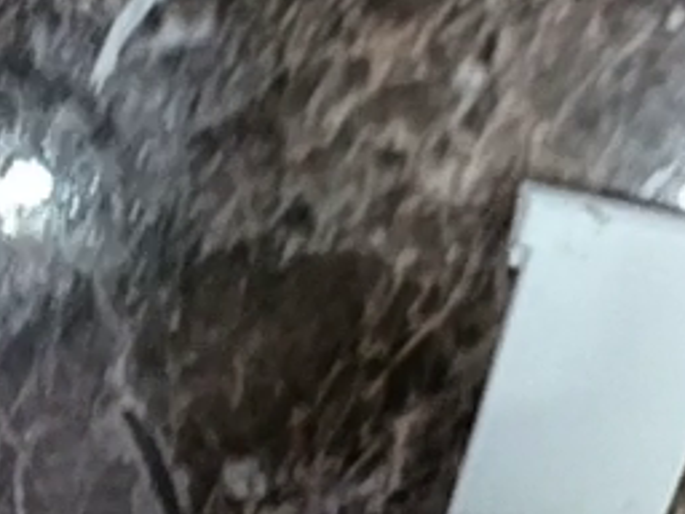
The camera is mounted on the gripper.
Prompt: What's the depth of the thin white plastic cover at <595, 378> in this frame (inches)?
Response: 3.6 inches

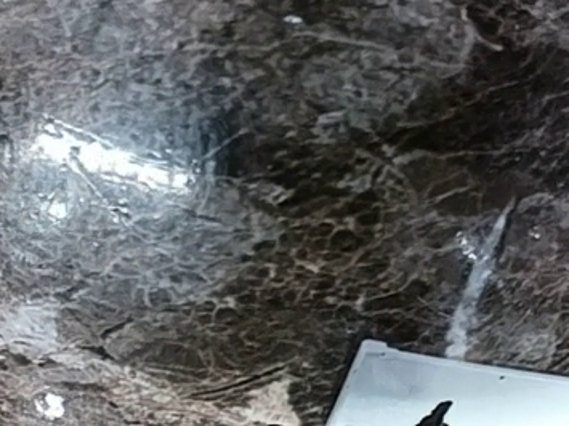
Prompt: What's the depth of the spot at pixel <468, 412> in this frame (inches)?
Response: 4.3 inches

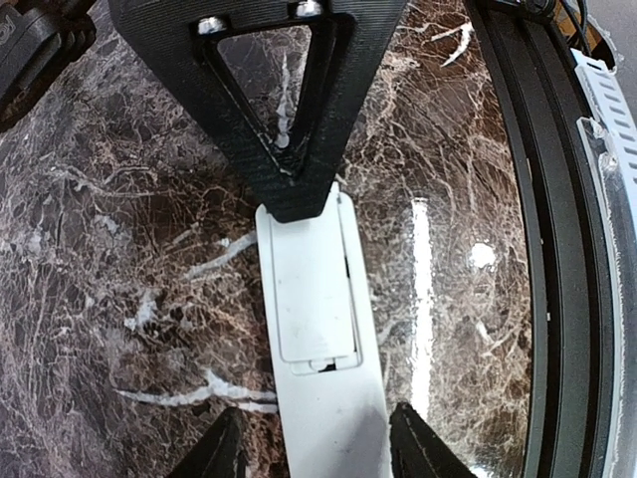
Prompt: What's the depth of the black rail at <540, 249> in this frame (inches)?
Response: 5.4 inches

